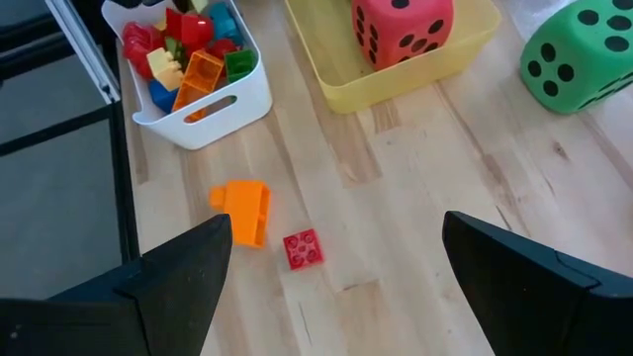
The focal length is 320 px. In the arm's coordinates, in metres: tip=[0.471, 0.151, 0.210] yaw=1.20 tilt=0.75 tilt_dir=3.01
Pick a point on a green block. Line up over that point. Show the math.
Green block: at (577, 57)
Where the gripper would land: (373, 275)
Gap right in the picture ≈ 0.185 m
Gap up in the picture ≈ 0.173 m
Picture right, in the arm's axes = (cos(yaw), sin(yaw)) = (cos(1.20), sin(1.20)) = (0.362, 0.932)
Picture up, in the arm's axes = (-sin(yaw), cos(yaw)) = (-0.932, 0.362)
Move = gap right × picture right + gap up × picture up = 0.185 × (0.362, 0.932) + 0.173 × (-0.932, 0.362) = (-0.094, 0.235) m
New position = tip + move = (0.471, 0.151) + (-0.094, 0.235) = (0.377, 0.386) m
Length of the move = √((-0.094)² + 0.235²) = 0.253 m
Already lined up (within 0.02 m)? 0.253 ≥ 0.02, so no
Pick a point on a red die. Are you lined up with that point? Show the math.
Red die: at (403, 28)
Where the gripper would land: (373, 275)
Gap right in the picture ≈ 0.044 m
Gap up in the picture ≈ 0.219 m
Picture right, in the arm's axes = (cos(yaw), sin(yaw)) = (cos(1.20), sin(1.20)) = (0.362, 0.932)
Picture up, in the arm's axes = (-sin(yaw), cos(yaw)) = (-0.932, 0.362)
Move = gap right × picture right + gap up × picture up = 0.044 × (0.362, 0.932) + 0.219 × (-0.932, 0.362) = (-0.188, 0.120) m
New position = tip + move = (0.471, 0.151) + (-0.188, 0.120) = (0.283, 0.271) m
Length of the move = √((-0.188)² + 0.120²) = 0.223 m
Lined up (within 0.02 m)? 0.223 ≥ 0.02, so no
